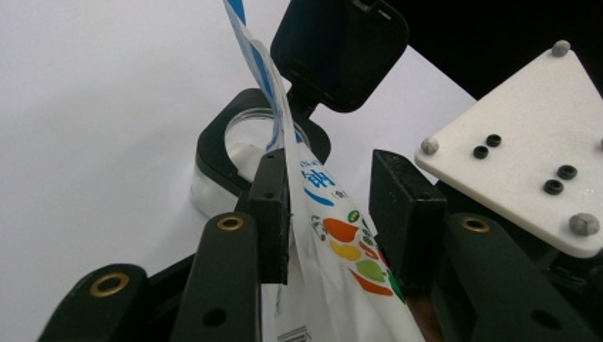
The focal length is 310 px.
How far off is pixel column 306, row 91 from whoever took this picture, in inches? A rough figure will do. Roughly 9 in.
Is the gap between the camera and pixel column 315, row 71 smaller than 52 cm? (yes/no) Yes.
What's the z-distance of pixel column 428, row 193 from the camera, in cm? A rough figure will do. Pixel column 428, row 193 sits about 8 cm away.
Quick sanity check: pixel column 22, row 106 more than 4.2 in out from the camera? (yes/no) Yes.
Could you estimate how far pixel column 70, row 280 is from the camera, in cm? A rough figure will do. Maybe 19 cm.
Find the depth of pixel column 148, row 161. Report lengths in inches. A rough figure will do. Depth: 10 in.
